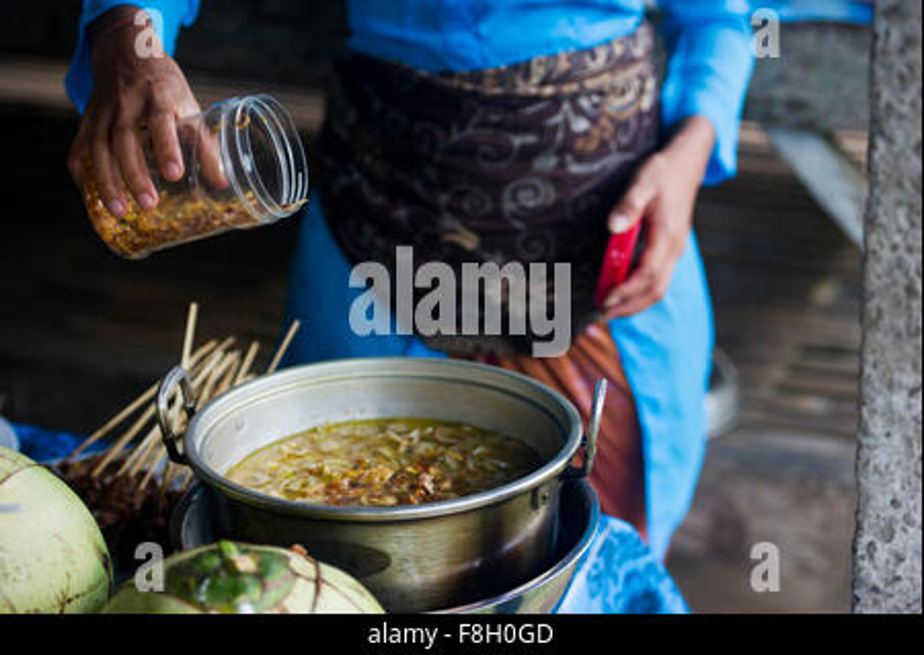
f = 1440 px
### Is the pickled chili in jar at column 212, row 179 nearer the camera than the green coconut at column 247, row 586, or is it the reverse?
The green coconut is closer.

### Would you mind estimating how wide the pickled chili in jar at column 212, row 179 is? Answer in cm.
Somewhere near 8.5 centimetres.

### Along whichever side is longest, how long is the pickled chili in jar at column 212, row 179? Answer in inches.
My estimate is 6.1 inches.

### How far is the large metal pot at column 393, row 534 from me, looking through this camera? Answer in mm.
It's about 893 millimetres away.

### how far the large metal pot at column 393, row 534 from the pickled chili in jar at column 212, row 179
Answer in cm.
About 28.8 centimetres.

